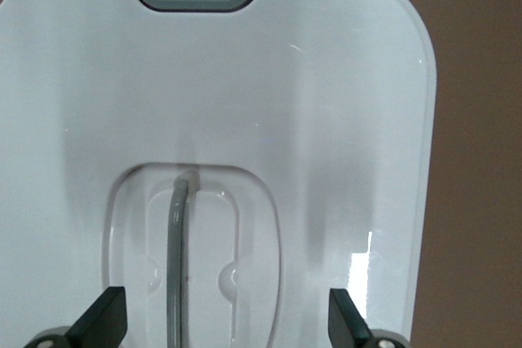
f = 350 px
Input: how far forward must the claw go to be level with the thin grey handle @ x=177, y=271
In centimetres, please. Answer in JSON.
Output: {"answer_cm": 1.4}
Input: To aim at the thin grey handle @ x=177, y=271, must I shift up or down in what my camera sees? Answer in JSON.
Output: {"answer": "up"}
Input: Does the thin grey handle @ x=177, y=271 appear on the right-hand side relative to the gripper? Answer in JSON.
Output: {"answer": false}
